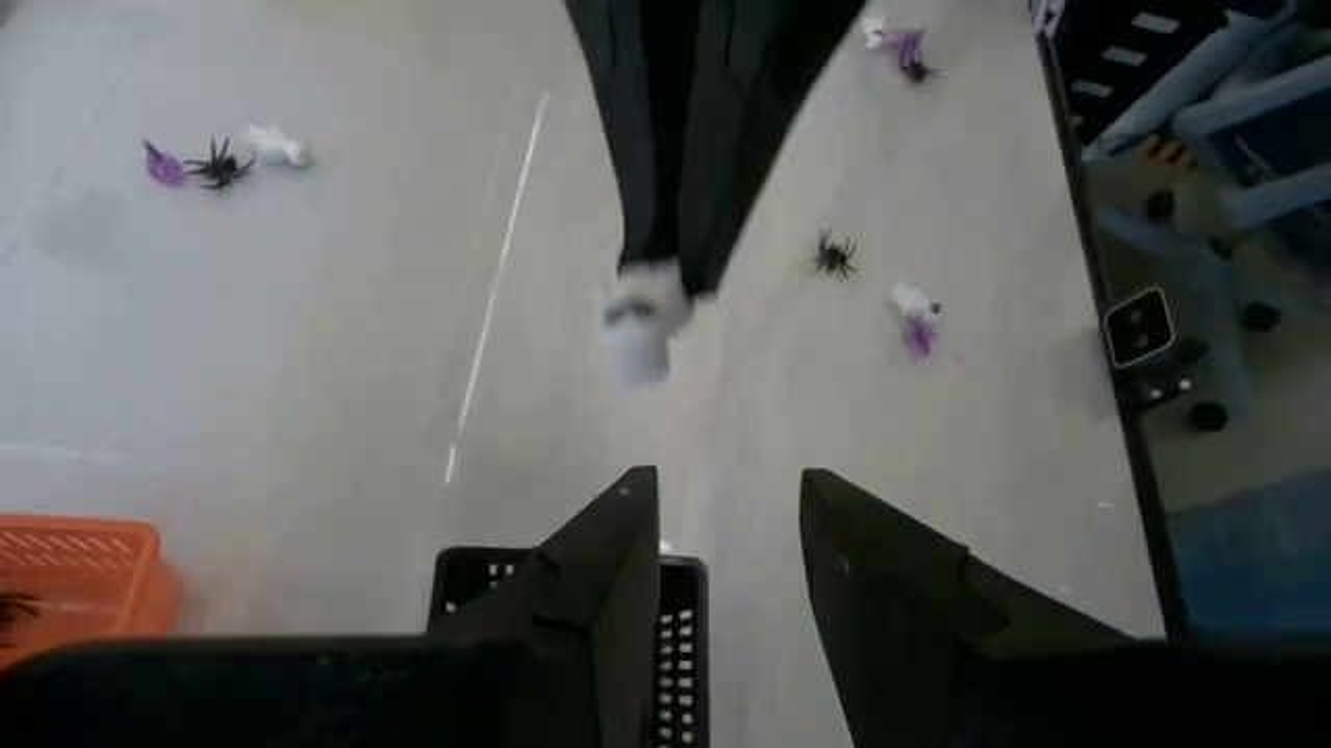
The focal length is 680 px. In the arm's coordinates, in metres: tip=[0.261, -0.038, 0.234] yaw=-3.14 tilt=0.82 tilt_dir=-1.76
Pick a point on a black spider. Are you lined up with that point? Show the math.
Black spider: pixel (219, 169)
Spot straight below the gripper: (594, 635)
Error right in the image ≈ -0.225 m
Error up in the image ≈ 0.239 m
Image right, in the arm's axes = (cos(yaw), sin(yaw)) = (cos(-3.14), sin(-3.14)) = (-1.000, -0.002)
Image up, in the arm's axes = (-sin(yaw), cos(yaw)) = (0.002, -1.000)
Move = error right × image right + error up × image up = -0.225 × (-1.000, -0.002) + 0.239 × (0.002, -1.000) = (0.225, -0.239) m
Target = tip + move = (0.261, -0.038) + (0.225, -0.239) = (0.486, -0.277) m
Length of the move = √(0.225² + (-0.239)²) = 0.328 m
Lined up (within 0.02 m)? 0.328 ≥ 0.02, so no
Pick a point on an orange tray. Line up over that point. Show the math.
Orange tray: pixel (80, 562)
Spot straight below the gripper: (594, 635)
Error right in the image ≈ -0.215 m
Error up in the image ≈ 0.021 m
Image right, in the arm's axes = (cos(yaw), sin(yaw)) = (cos(-3.14), sin(-3.14)) = (-1.000, -0.002)
Image up, in the arm's axes = (-sin(yaw), cos(yaw)) = (0.002, -1.000)
Move = error right × image right + error up × image up = -0.215 × (-1.000, -0.002) + 0.021 × (0.002, -1.000) = (0.215, -0.021) m
Target = tip + move = (0.261, -0.038) + (0.215, -0.021) = (0.476, -0.059) m
Length of the move = √(0.215² + (-0.021)²) = 0.216 m
Lined up to begin with (within 0.02 m)? 0.216 ≥ 0.02, so no
